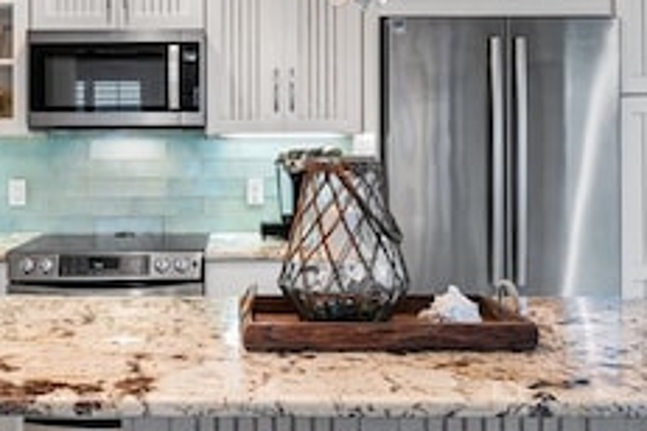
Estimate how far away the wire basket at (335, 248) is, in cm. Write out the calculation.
Endpoints: (342, 155), (342, 321)
Actual size: about 31.8 cm
Apparent size = 321 - 155 = 166 px
Focal length: about 880 px
Distance from the camera = focal length * actual size / apparent size = 880 * 31.8 / 166 = 168.6 cm
